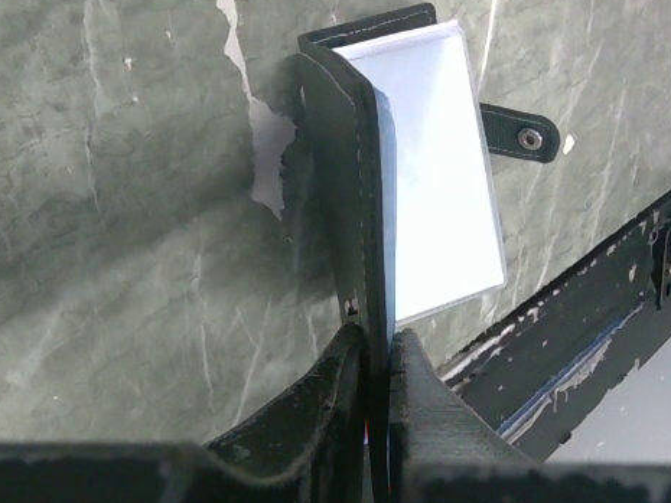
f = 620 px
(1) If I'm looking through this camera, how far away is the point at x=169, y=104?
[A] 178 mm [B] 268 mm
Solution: A
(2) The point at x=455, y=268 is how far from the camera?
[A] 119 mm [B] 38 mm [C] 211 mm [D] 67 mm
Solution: C
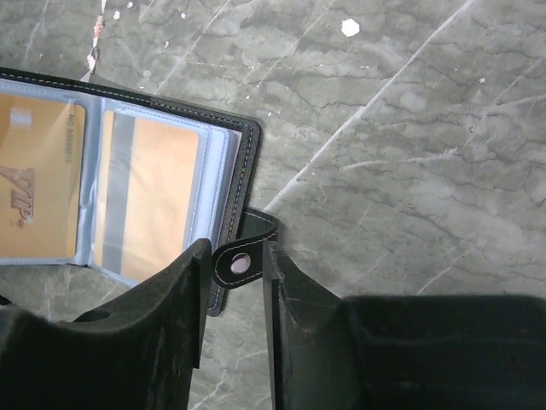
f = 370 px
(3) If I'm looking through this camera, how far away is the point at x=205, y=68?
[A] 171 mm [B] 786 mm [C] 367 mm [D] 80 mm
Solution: A
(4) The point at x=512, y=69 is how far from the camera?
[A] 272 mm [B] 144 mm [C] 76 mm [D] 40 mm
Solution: B
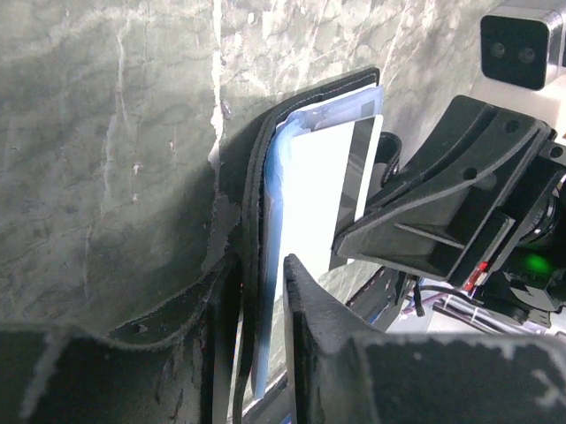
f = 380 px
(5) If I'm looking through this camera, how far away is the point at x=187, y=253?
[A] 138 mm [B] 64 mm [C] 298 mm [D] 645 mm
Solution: A
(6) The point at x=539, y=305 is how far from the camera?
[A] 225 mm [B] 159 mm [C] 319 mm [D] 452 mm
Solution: C
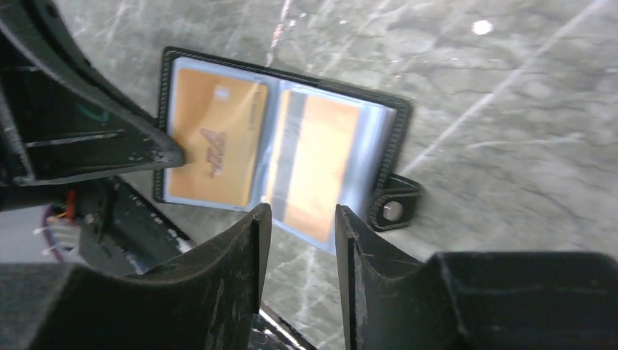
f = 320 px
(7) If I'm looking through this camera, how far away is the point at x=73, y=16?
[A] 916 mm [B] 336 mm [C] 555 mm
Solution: B
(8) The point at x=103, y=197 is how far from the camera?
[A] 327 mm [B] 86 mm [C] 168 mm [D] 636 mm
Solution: A
